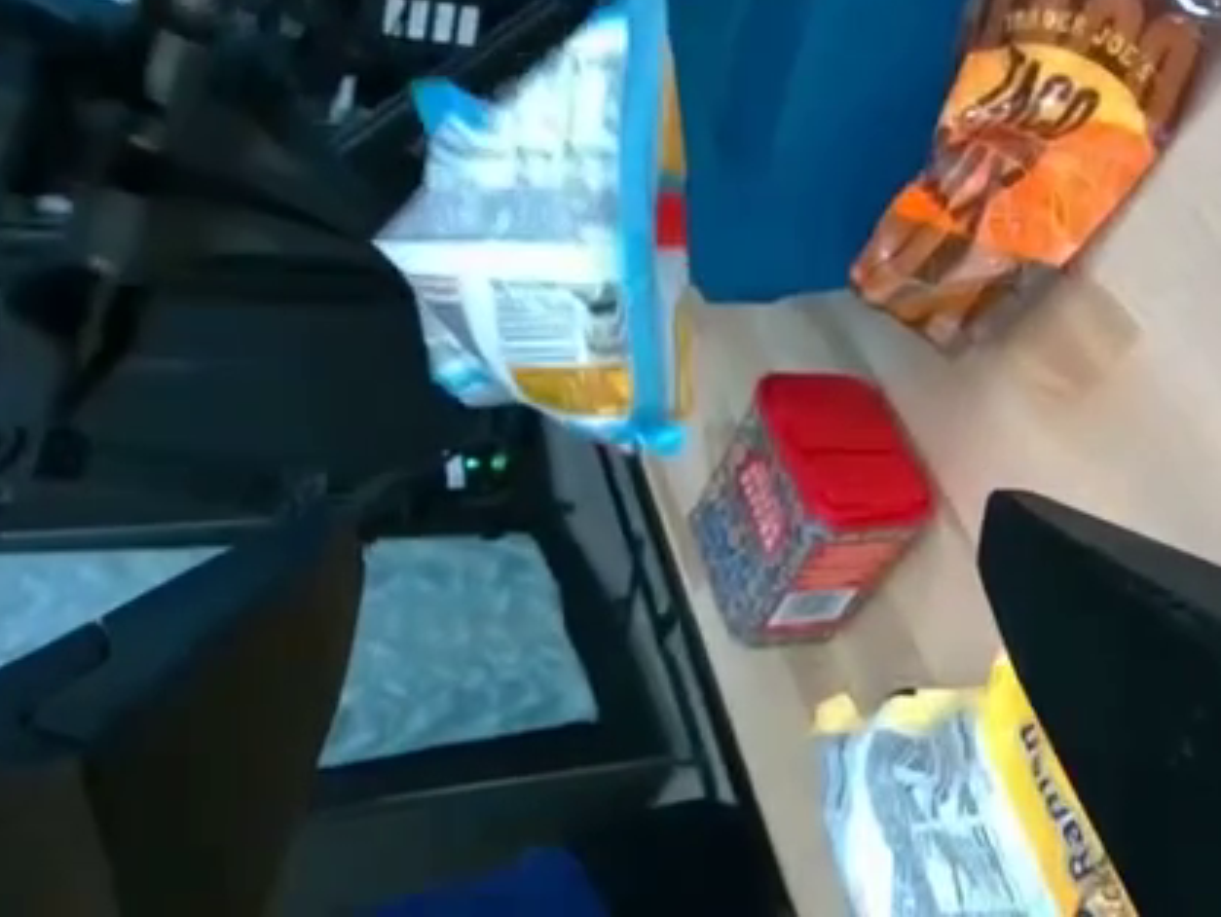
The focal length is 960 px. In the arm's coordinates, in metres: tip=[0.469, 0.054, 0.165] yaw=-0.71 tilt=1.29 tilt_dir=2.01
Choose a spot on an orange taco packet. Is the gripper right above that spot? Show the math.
Orange taco packet: pixel (1108, 13)
Where the gripper would land: right of the picture
Gap right in the picture ≈ -0.087 m
Gap up in the picture ≈ 0.120 m
Picture right, in the arm's axes = (cos(yaw), sin(yaw)) = (cos(-0.71), sin(-0.71)) = (0.758, -0.652)
Picture up, in the arm's axes = (-sin(yaw), cos(yaw)) = (0.652, 0.758)
Move = gap right * picture right + gap up * picture up = -0.087 * (0.758, -0.652) + 0.120 * (0.652, 0.758) = (0.012, 0.148) m
Target = tip + move = (0.469, 0.054) + (0.012, 0.148) = (0.481, 0.202) m
Distance to move = sqrt(0.012^2 + 0.148^2) = 0.148 m
Lined up (within 0.02 m)? 0.148 >= 0.02, so no
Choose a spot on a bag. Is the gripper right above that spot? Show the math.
Bag: pixel (547, 284)
Where the gripper would land: right of the picture
Gap right in the picture ≈ -0.142 m
Gap up in the picture ≈ 0.051 m
Picture right, in the arm's axes = (cos(yaw), sin(yaw)) = (cos(-0.71), sin(-0.71)) = (0.758, -0.652)
Picture up, in the arm's axes = (-sin(yaw), cos(yaw)) = (0.652, 0.758)
Move = gap right * picture right + gap up * picture up = -0.142 * (0.758, -0.652) + 0.051 * (0.652, 0.758) = (-0.074, 0.131) m
Target = tip + move = (0.469, 0.054) + (-0.074, 0.131) = (0.395, 0.185) m
Distance to move = sqrt((-0.074)^2 + 0.131^2) = 0.150 m
Lined up (within 0.02 m)? 0.150 >= 0.02, so no
